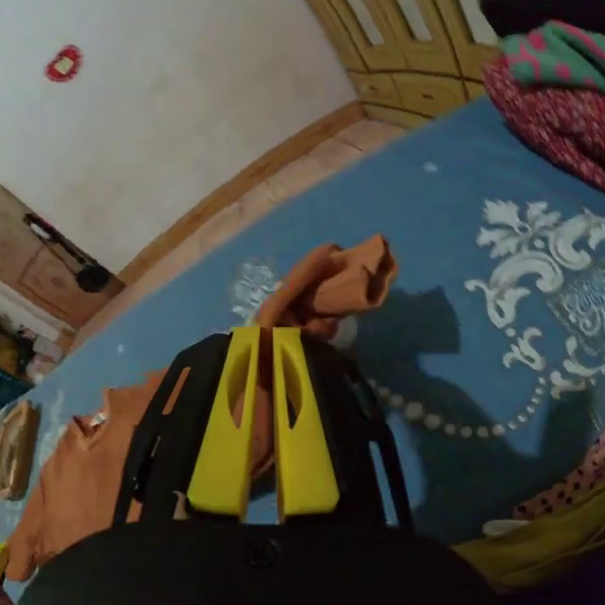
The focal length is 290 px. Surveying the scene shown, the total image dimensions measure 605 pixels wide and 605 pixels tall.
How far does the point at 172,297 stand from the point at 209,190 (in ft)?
6.483

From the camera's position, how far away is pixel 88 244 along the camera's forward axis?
223.0 centimetres

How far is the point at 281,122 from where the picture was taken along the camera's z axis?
215.9cm

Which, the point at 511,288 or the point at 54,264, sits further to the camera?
the point at 54,264

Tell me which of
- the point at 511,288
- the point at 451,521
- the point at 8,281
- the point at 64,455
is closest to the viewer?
the point at 451,521

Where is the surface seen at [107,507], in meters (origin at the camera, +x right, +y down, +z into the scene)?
(-0.398, 0.424, 0.403)

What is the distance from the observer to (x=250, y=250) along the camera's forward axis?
2.191 ft

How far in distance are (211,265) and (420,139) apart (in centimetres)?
61.3

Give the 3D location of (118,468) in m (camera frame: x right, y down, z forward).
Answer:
(-0.383, 0.348, 0.454)

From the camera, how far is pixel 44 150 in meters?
1.489

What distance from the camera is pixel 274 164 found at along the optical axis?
7.964 ft

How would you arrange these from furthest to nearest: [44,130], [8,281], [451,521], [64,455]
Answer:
[8,281] → [44,130] → [64,455] → [451,521]

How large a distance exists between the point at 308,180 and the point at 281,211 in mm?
1578

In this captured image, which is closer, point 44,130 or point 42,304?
point 44,130

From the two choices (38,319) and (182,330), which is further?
(38,319)

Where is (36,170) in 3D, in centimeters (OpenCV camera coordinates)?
(-209.9, -118.2, 154.7)

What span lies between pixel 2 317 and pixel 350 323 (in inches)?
162.05

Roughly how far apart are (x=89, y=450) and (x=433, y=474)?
747 mm

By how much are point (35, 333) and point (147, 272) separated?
6.365 ft

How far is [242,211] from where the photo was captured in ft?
7.643

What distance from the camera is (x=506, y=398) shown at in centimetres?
27.6

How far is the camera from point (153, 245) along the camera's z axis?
254.3 cm

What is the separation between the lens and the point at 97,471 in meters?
0.471
